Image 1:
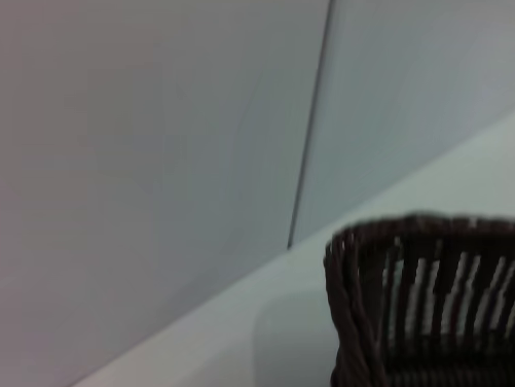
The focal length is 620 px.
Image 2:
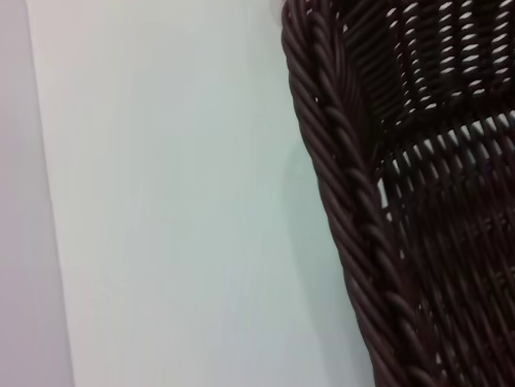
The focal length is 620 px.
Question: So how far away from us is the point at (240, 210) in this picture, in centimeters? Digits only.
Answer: 39.0

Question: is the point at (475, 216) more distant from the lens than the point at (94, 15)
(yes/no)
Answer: No

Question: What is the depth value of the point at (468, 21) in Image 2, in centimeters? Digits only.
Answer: 30.8

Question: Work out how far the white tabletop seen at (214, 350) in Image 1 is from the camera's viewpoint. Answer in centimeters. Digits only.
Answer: 40.7

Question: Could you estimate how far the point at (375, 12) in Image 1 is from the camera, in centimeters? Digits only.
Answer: 38.0

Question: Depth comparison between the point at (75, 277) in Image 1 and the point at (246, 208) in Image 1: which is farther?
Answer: point at (246, 208) in Image 1

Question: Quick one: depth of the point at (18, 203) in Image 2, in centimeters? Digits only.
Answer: 39.2

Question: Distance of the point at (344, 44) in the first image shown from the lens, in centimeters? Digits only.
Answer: 37.5

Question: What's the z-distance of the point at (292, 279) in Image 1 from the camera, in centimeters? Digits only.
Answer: 46.1

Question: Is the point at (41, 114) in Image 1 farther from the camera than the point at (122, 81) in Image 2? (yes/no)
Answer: No

